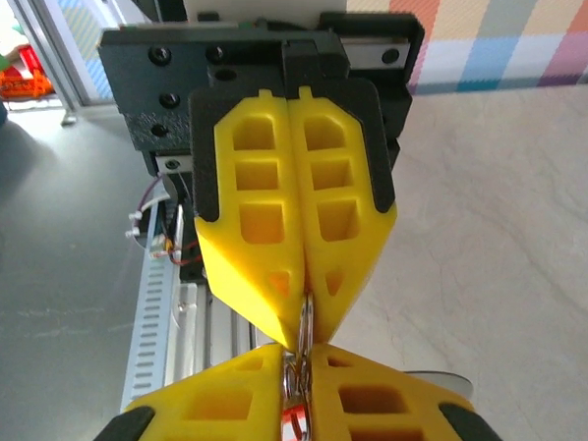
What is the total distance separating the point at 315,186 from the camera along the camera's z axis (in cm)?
10.2

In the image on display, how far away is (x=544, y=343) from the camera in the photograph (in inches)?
16.57

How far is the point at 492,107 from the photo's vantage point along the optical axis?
2.281ft

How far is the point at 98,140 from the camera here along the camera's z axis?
2.068 feet

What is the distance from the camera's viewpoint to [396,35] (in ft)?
0.42

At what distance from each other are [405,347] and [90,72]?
0.66 m

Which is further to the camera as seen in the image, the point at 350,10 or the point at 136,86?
the point at 350,10

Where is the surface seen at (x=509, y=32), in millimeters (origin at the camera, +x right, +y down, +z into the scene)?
(394, -343, 705)

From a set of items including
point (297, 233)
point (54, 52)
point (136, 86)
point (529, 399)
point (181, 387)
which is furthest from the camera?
point (54, 52)

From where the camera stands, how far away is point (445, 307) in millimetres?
447

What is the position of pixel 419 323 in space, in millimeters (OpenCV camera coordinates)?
(141, 116, 434)

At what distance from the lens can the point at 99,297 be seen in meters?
0.45

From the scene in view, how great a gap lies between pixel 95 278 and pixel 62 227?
0.10m

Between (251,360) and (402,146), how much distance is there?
0.59 m

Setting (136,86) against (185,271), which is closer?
(136,86)

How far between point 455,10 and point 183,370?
27.53 inches

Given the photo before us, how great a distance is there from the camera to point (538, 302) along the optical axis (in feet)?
1.48
